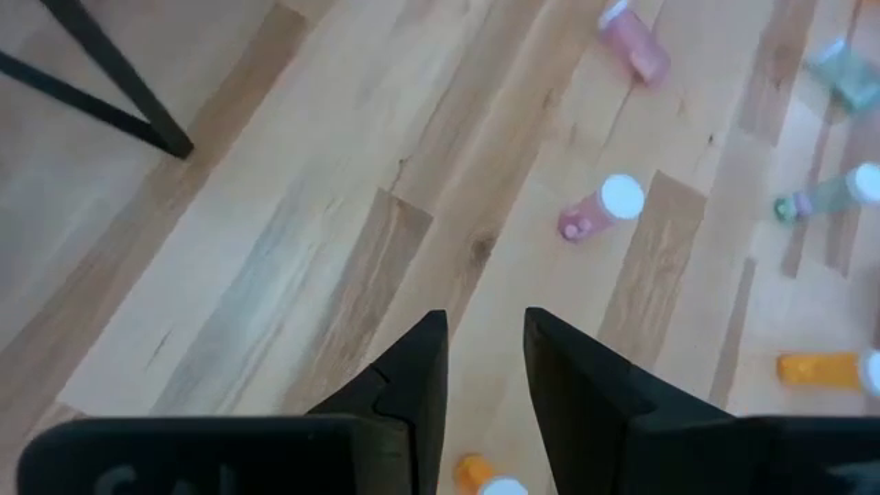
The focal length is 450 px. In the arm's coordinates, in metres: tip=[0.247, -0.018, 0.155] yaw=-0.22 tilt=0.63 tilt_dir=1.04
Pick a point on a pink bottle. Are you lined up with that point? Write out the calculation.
Pink bottle: at (624, 32)
Spot straight below the gripper: (401, 349)
Error right in the picture ≈ 0.161 m
Error up in the picture ≈ 0.237 m
Picture right, in the arm's axes = (cos(yaw), sin(yaw)) = (cos(-0.22), sin(-0.22)) = (0.976, -0.218)
Picture up, in the arm's axes = (-sin(yaw), cos(yaw)) = (0.218, 0.976)
Move = error right × picture right + error up × picture up = 0.161 × (0.976, -0.218) + 0.237 × (0.218, 0.976) = (0.209, 0.196) m
Goal = tip + move = (0.247, -0.018) + (0.209, 0.196) = (0.456, 0.178) m
Distance to move = √(0.209² + 0.196²) = 0.287 m
Lined up (within 0.02 m)? 0.287 ≥ 0.02, so no
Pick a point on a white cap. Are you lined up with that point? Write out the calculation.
White cap: at (622, 197)
Spot straight below the gripper: (401, 349)
Error right in the picture ≈ 0.113 m
Error up in the picture ≈ 0.082 m
Picture right, in the arm's axes = (cos(yaw), sin(yaw)) = (cos(-0.22), sin(-0.22)) = (0.976, -0.218)
Picture up, in the arm's axes = (-sin(yaw), cos(yaw)) = (0.218, 0.976)
Move = error right × picture right + error up × picture up = 0.113 × (0.976, -0.218) + 0.082 × (0.218, 0.976) = (0.128, 0.055) m
Goal = tip + move = (0.247, -0.018) + (0.128, 0.055) = (0.375, 0.037) m
Distance to move = √(0.128² + 0.055²) = 0.139 m
Lined up (within 0.02 m)? 0.139 ≥ 0.02, so no
